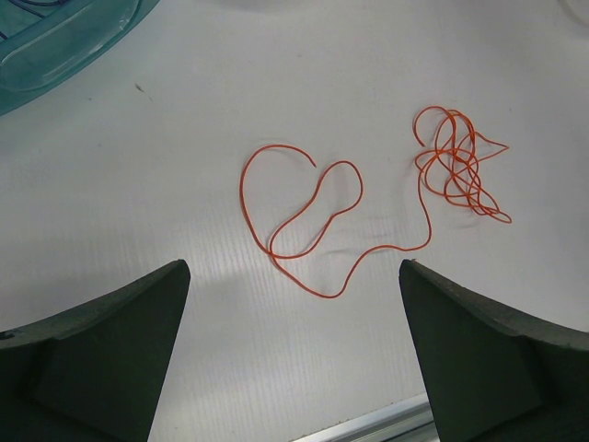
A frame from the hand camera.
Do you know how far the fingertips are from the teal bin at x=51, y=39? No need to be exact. 16 cm.
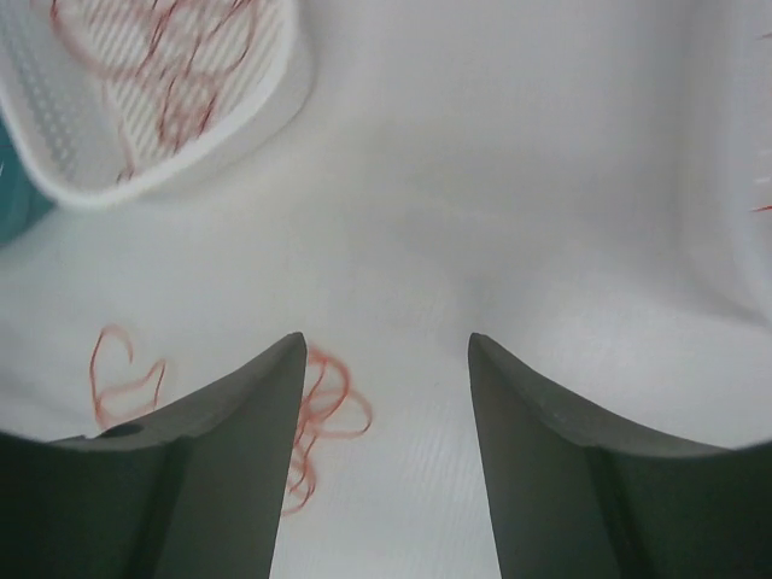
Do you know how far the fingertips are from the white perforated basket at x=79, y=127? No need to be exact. 35 cm.
